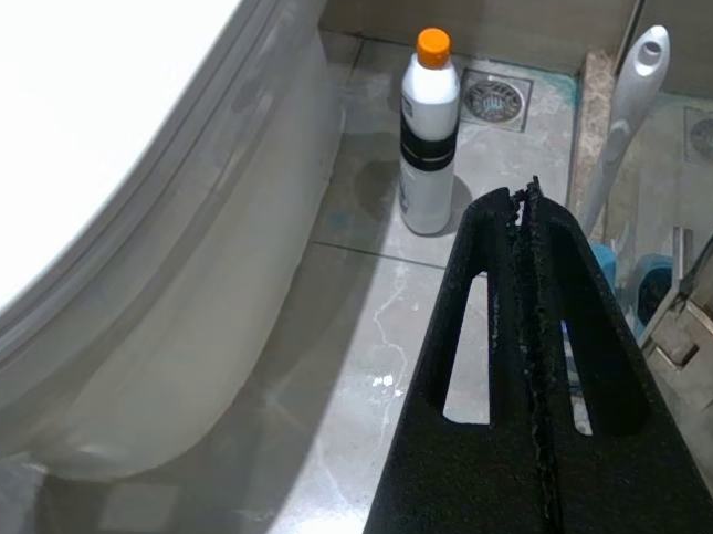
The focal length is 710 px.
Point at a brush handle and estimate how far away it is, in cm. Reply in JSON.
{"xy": [632, 100], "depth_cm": 44.9}
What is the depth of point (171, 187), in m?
0.404
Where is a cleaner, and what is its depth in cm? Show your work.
Location: (429, 137)
Edge pixels: (400, 131), (458, 132)
Span in the image = √((458 − 400)² + (132 − 131)²) = 58 px
True span ≈ 5.7 cm
Depth = focal length × true span ÷ span in the image = 710 × 5.7 ÷ 58 = 69.8 cm
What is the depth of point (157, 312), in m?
0.554
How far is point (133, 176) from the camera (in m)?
0.359
